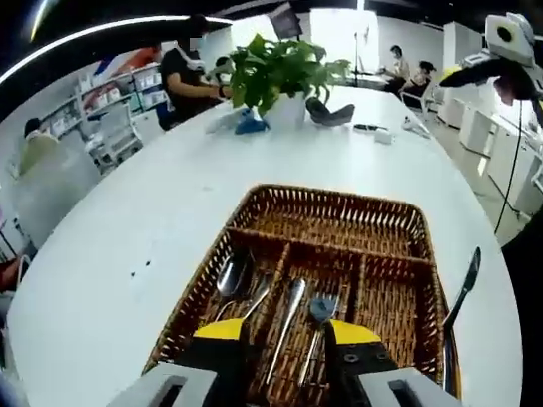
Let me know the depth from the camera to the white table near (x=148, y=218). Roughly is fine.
38 centimetres
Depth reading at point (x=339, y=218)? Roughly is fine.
30 centimetres
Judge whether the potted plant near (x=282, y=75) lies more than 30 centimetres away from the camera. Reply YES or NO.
YES
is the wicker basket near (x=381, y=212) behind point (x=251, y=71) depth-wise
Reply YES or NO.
NO
